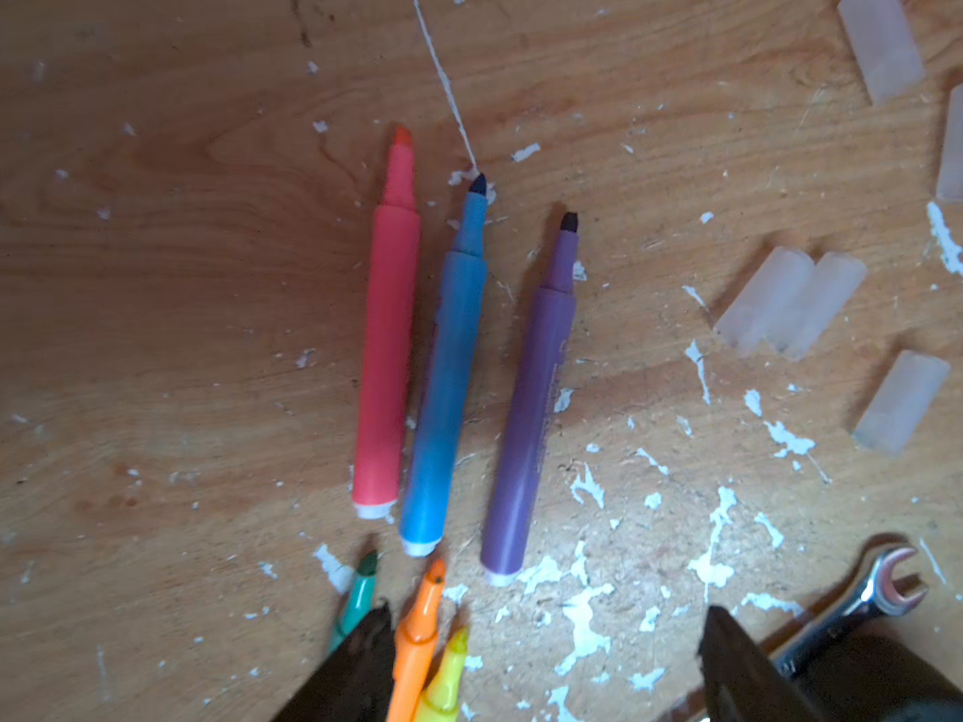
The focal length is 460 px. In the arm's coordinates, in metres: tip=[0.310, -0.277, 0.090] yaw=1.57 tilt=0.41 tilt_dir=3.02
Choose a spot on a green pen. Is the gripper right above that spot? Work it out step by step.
Green pen: pixel (365, 574)
Where the gripper would land: (528, 512)
Gap right in the image ≈ -0.057 m
Gap up in the image ≈ -0.021 m
Image right, in the arm's axes = (cos(yaw), sin(yaw)) = (cos(1.57), sin(1.57)) = (0.001, 1.000)
Image up, in the arm's axes = (-sin(yaw), cos(yaw)) = (-1.000, 0.001)
Move = gap right × image right + gap up × image up = -0.057 × (0.001, 1.000) + (-0.021) × (-1.000, 0.001) = (0.021, -0.057) m
Goal = tip + move = (0.310, -0.277) + (0.021, -0.057) = (0.331, -0.334) m
Distance to move = √(0.021² + (-0.057)²) = 0.061 m
Lined up (within 0.02 m)? 0.061 ≥ 0.02, so no
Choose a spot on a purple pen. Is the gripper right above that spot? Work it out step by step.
Purple pen: pixel (556, 305)
Where the gripper would land: (528, 512)
Gap right in the image ≈ 0.010 m
Gap up in the image ≈ 0.067 m
Image right, in the arm's axes = (cos(yaw), sin(yaw)) = (cos(1.57), sin(1.57)) = (0.001, 1.000)
Image up, in the arm's axes = (-sin(yaw), cos(yaw)) = (-1.000, 0.001)
Move = gap right × image right + gap up × image up = 0.010 × (0.001, 1.000) + 0.067 × (-1.000, 0.001) = (-0.067, 0.010) m
Goal = tip + move = (0.310, -0.277) + (-0.067, 0.010) = (0.243, -0.267) m
Distance to move = √((-0.067)² + 0.010²) = 0.068 m
Lined up (within 0.02 m)? 0.068 ≥ 0.02, so no
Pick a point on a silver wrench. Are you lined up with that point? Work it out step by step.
Silver wrench: pixel (878, 594)
Where the gripper would land: (528, 512)
Gap right in the image ≈ 0.134 m
Gap up in the image ≈ -0.034 m
Image right, in the arm's axes = (cos(yaw), sin(yaw)) = (cos(1.57), sin(1.57)) = (0.001, 1.000)
Image up, in the arm's axes = (-sin(yaw), cos(yaw)) = (-1.000, 0.001)
Move = gap right × image right + gap up × image up = 0.134 × (0.001, 1.000) + (-0.034) × (-1.000, 0.001) = (0.034, 0.134) m
Goal = tip + move = (0.310, -0.277) + (0.034, 0.134) = (0.344, -0.143) m
Distance to move = √(0.034² + 0.134²) = 0.138 m
Lined up (within 0.02 m)? 0.138 ≥ 0.02, so no
